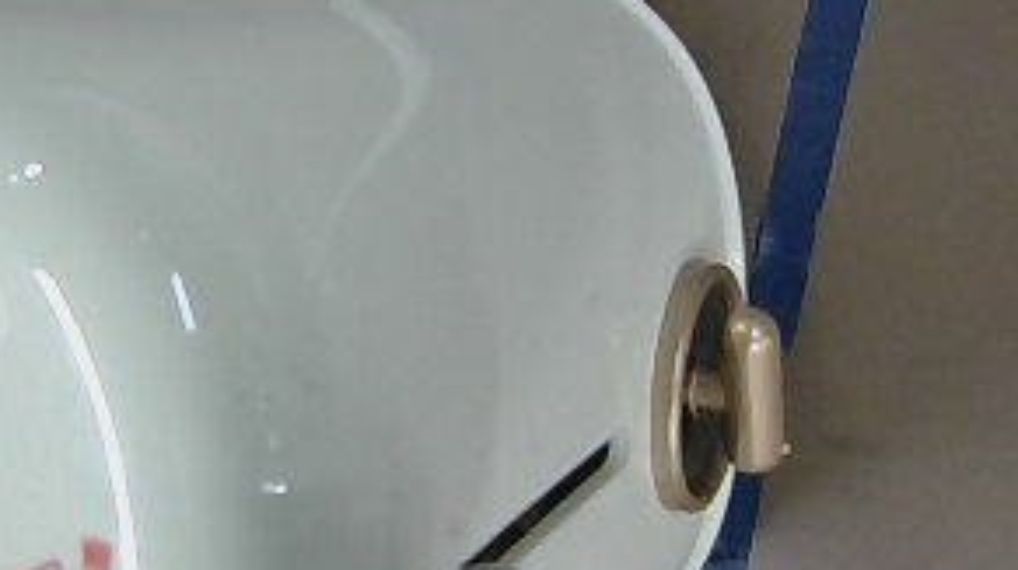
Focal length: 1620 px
How long is the brass-coloured knob at its longest point?
approx. 3.7 cm
What is the distance between the camera and the toaster?
approx. 16.4 cm
